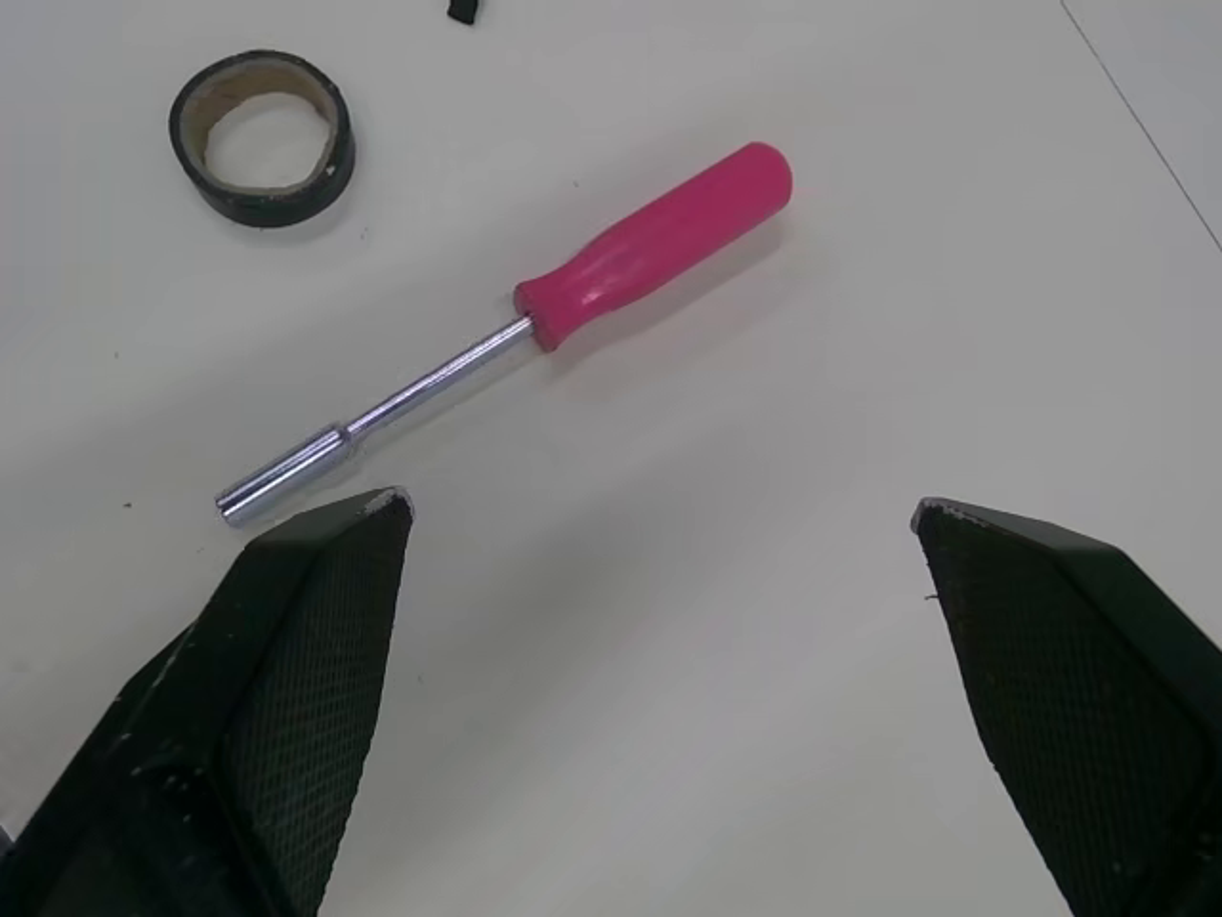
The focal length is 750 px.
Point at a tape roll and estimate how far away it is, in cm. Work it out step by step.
Pixel: (239, 77)
Opposite edges: (226, 60), (305, 219)
Size in pixels = sqrt((305 - 226)^2 + (219 - 60)^2) = 178 px
Actual size: about 4.3 cm
Distance from the camera = focal length * actual size / size in pixels = 750 * 4.3 / 178 = 18.1 cm
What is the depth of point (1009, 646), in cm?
8.0
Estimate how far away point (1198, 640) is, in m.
0.063
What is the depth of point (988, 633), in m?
0.085
